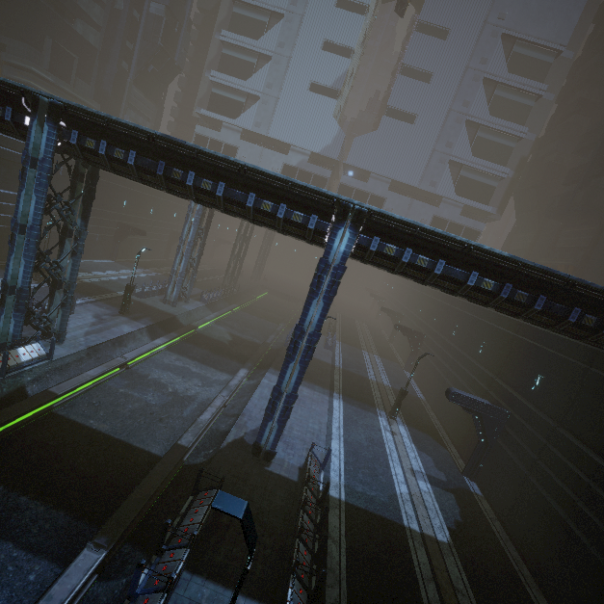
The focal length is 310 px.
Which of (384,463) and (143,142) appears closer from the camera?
(143,142)

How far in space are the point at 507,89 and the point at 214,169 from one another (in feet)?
179

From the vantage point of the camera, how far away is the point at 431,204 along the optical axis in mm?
51941

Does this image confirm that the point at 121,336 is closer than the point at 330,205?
No

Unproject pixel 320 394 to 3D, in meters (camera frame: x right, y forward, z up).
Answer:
(1.36, 22.88, -6.88)

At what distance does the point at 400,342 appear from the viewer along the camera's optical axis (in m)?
45.1

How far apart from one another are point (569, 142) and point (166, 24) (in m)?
61.8

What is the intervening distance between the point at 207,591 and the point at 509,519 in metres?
15.2

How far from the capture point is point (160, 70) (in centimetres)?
4870

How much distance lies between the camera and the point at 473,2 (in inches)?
1750

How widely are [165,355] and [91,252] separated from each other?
21.6 meters

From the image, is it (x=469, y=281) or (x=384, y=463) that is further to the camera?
(x=384, y=463)

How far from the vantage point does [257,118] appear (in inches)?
1983

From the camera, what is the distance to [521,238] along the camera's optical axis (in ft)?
167

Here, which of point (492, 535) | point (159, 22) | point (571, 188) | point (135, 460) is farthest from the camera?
point (159, 22)

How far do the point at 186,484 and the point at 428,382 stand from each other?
25140 mm

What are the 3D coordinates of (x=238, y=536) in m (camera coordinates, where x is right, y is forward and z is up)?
(-2.18, 10.50, -8.02)

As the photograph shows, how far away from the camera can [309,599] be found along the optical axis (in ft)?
30.1

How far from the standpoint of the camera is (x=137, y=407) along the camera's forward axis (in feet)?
54.2

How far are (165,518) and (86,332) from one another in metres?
14.0

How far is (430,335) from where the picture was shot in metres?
34.3

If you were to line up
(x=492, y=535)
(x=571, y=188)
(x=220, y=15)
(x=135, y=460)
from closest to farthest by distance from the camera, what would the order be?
1. (x=135, y=460)
2. (x=492, y=535)
3. (x=571, y=188)
4. (x=220, y=15)

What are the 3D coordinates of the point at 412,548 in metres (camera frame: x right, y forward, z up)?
(4.51, 12.45, -10.03)
